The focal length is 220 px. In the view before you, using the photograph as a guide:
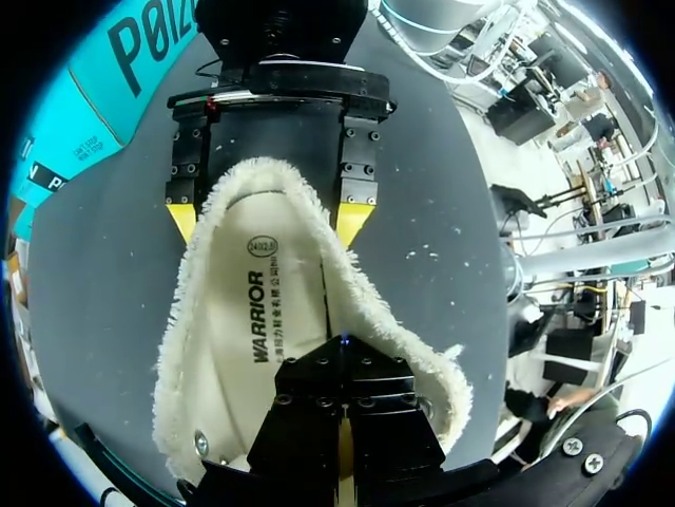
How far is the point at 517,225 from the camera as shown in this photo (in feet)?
2.831

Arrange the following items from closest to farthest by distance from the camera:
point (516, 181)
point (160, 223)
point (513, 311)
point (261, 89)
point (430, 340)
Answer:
1. point (261, 89)
2. point (160, 223)
3. point (430, 340)
4. point (513, 311)
5. point (516, 181)

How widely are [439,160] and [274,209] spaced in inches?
6.87

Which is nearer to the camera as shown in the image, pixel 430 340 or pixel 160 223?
pixel 160 223

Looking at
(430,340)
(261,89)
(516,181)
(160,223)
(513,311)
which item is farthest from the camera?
(516,181)

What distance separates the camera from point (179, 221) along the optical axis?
0.097 metres

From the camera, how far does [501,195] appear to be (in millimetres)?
716

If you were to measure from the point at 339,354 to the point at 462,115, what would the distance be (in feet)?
6.724

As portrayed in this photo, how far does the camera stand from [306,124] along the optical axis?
0.524 feet

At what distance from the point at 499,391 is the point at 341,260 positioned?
26.3cm

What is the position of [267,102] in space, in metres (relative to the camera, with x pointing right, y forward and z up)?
(-0.046, 0.105, 0.095)

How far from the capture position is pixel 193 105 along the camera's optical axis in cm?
8.0

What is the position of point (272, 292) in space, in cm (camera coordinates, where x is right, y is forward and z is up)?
(-3.7, 11.1, -1.7)

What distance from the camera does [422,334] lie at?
16.2 centimetres

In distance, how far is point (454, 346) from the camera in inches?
6.72

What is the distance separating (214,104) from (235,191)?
61 millimetres

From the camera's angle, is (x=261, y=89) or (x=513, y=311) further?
(x=513, y=311)

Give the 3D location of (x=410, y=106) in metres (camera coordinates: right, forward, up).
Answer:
(0.075, 0.201, 0.174)

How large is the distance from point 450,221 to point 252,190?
0.547 feet

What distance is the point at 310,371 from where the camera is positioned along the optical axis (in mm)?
78

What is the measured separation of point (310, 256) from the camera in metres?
0.115

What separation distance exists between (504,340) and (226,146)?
1.094ft

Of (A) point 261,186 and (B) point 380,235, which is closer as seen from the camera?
(A) point 261,186
